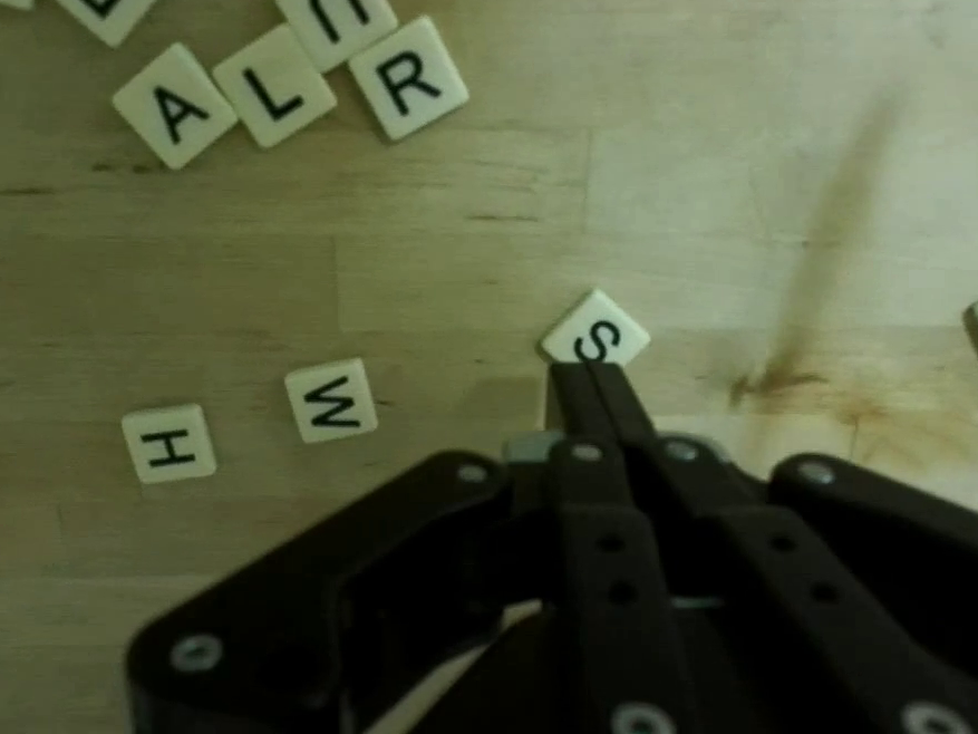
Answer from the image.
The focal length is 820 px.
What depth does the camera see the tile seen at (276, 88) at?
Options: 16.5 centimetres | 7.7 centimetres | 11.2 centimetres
16.5 centimetres
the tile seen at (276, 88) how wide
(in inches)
0.7 inches
